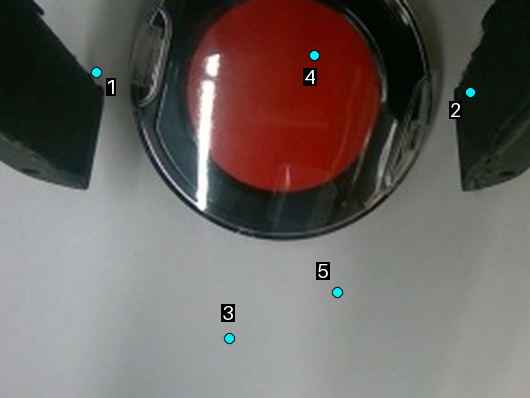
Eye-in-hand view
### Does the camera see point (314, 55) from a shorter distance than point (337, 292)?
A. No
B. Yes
B. Yes

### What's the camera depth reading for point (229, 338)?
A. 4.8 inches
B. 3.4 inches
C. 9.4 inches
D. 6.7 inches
A. 4.8 inches

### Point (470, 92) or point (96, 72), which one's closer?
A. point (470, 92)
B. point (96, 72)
A. point (470, 92)

